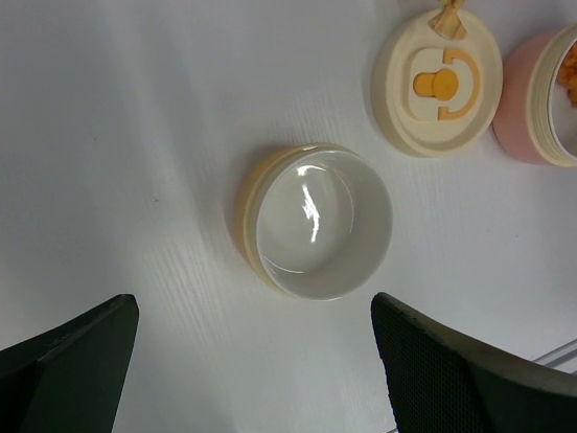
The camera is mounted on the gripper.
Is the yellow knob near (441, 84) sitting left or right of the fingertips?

Right.

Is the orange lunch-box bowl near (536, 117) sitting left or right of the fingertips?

Right.

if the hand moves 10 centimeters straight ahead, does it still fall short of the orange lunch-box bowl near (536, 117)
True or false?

True.

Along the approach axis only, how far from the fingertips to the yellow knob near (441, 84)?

24 centimeters.

